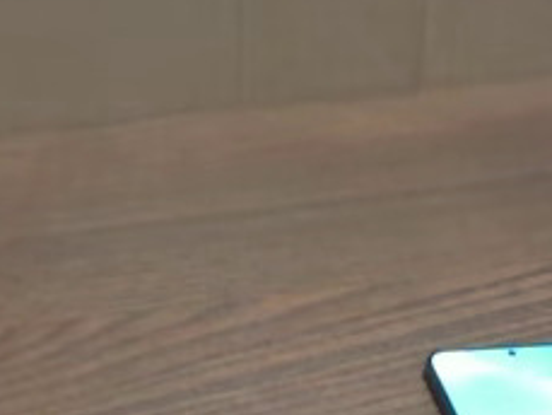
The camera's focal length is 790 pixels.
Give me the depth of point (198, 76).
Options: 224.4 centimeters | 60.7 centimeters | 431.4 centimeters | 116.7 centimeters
60.7 centimeters
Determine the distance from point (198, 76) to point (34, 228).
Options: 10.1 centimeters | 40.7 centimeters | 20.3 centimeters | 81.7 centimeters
20.3 centimeters
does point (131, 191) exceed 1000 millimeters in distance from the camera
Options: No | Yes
No
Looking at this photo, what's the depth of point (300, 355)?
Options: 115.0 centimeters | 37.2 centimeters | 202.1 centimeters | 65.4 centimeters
37.2 centimeters
